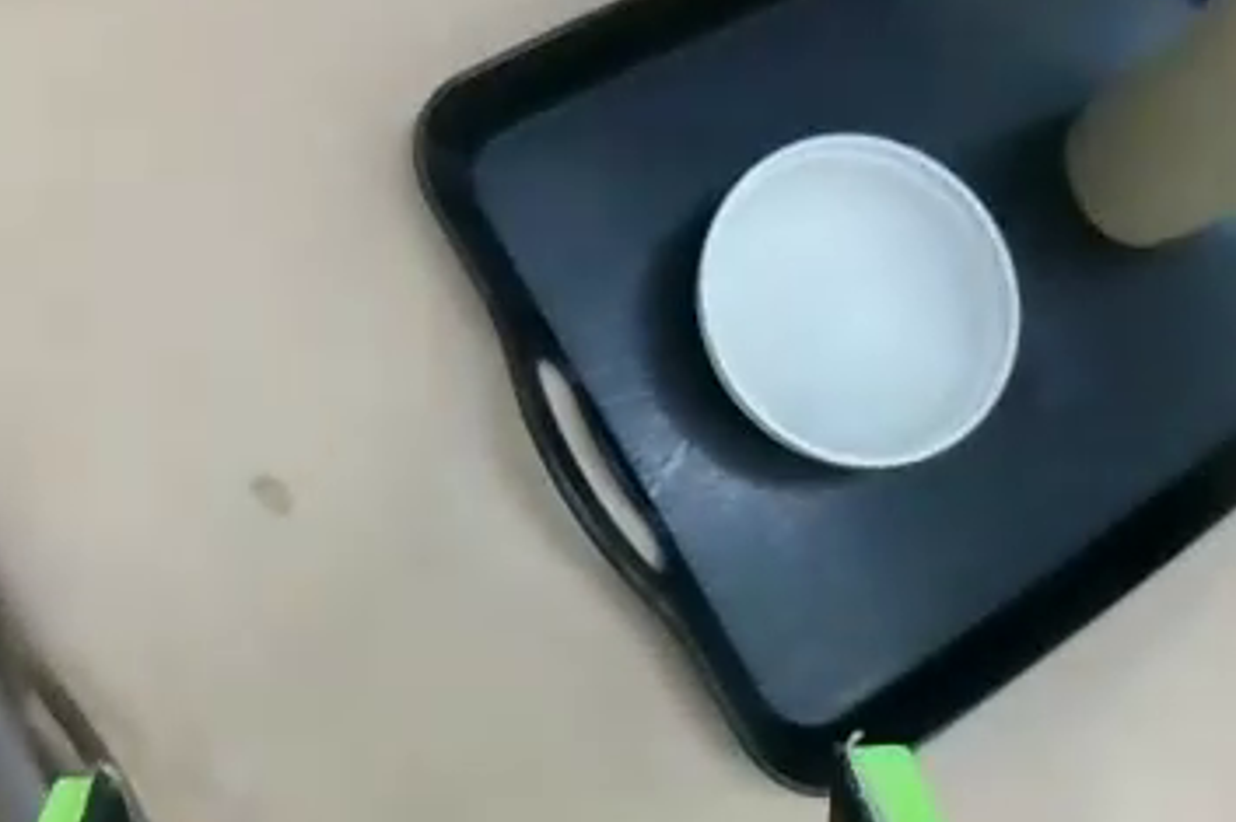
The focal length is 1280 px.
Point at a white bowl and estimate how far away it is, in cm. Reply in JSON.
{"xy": [859, 285], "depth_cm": 45.8}
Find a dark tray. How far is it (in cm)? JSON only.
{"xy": [954, 12], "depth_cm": 50.1}
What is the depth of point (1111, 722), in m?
0.475
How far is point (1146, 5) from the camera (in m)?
0.522
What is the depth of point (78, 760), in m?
0.403
